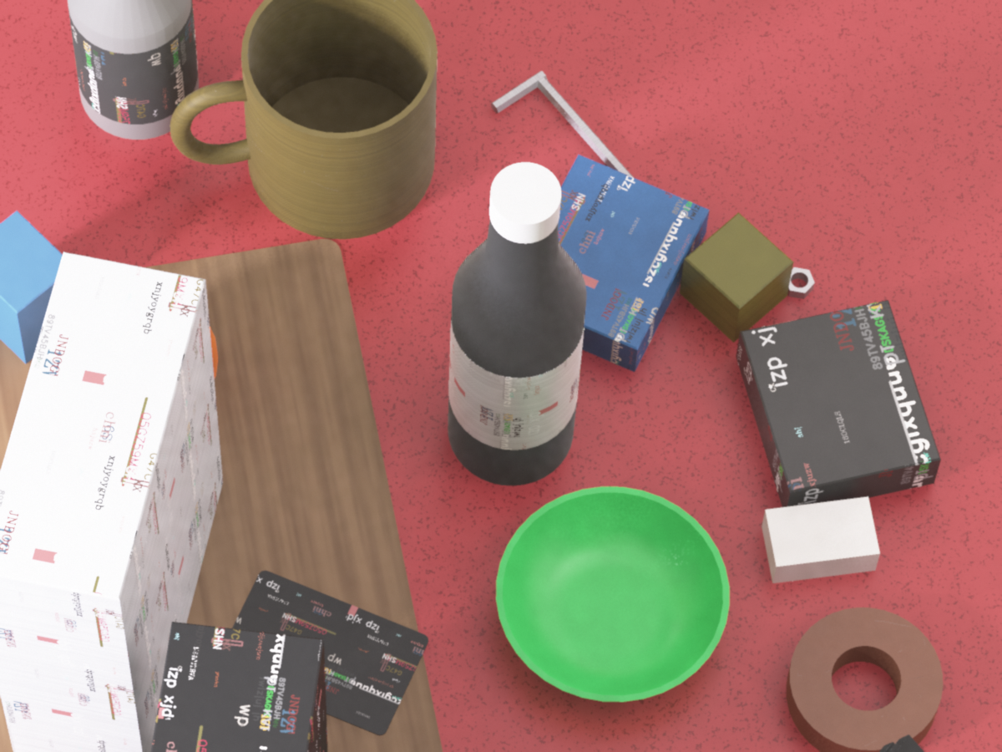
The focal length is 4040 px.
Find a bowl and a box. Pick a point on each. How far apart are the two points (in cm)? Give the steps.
Bowl: at (612, 594), depth ≈ 187.7 cm
Box: at (837, 406), depth ≈ 189.7 cm
Difference across the image ≈ 13.8 cm
Depth difference = 189.7 − 187.7 = 2.0 cm
Distance = √(difference across the image² + depth difference²) = √(13.8² + 2.0²) = 13.9 cm
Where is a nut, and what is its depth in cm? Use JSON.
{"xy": [804, 276], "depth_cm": 195.4}
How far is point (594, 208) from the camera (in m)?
1.944
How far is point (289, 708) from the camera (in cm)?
167.3
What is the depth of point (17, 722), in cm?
180.2
